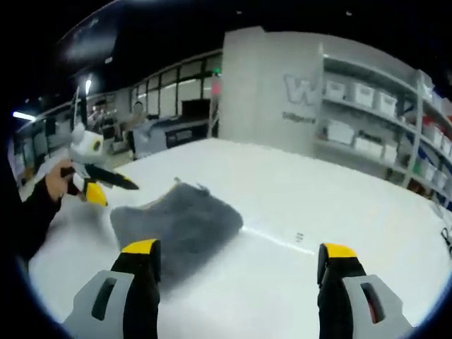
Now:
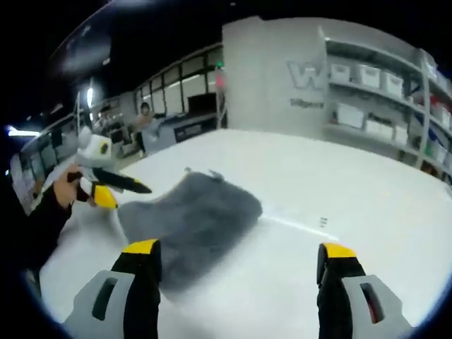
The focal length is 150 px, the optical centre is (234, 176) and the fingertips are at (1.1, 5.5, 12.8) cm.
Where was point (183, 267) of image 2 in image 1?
[168, 270]
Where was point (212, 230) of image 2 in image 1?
[197, 239]
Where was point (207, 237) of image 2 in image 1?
[192, 245]
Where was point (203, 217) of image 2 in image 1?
[189, 226]
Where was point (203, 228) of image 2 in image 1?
[189, 236]
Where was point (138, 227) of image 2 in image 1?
[129, 231]
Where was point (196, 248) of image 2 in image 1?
[182, 254]
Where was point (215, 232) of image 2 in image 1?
[200, 241]
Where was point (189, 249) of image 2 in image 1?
[175, 255]
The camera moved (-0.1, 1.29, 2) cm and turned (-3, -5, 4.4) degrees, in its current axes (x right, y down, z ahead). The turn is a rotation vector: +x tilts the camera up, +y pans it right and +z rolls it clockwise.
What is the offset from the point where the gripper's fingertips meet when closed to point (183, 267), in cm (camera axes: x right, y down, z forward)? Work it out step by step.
Match in image 1: (168, 270)
Lens distortion: too large to triangulate
Estimated depth ~ 14.4 cm
Right of the camera ~ -6.0 cm
Down from the camera ~ 10.7 cm
Offset = (right, down, depth) - fingertips = (-6.0, 10.7, 14.4) - (1.1, 5.5, 12.8) = (-7.1, 5.2, 1.6) cm
Between the fingers? no
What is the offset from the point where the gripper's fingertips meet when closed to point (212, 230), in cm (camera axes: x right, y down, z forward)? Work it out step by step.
Match in image 1: (197, 239)
Lens distortion: small
With the camera's turn undone = (197, 239) rotated by (3, 5, -4.4) degrees = (216, 231)
Shift in x = 216 - 212 = 4 px, too small to triangulate
Estimated depth ~ 17.9 cm
Right of the camera ~ -2.8 cm
Down from the camera ~ 6.9 cm
Offset = (right, down, depth) - fingertips = (-2.8, 6.9, 17.9) - (1.1, 5.5, 12.8) = (-3.9, 1.4, 5.1) cm
Between the fingers? no
